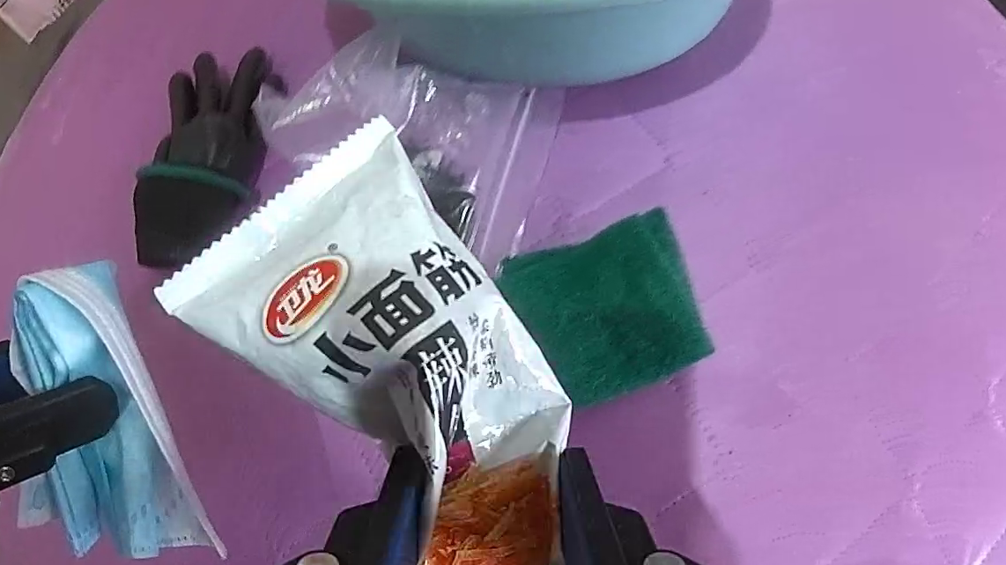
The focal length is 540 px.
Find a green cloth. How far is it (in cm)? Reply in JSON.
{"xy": [606, 306], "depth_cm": 19.9}
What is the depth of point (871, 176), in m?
0.206
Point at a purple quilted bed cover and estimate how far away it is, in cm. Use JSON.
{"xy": [924, 418], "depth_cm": 17.0}
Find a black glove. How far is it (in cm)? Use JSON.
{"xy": [195, 191], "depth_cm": 22.0}
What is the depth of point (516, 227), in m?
0.227
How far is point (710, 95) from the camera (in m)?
0.234
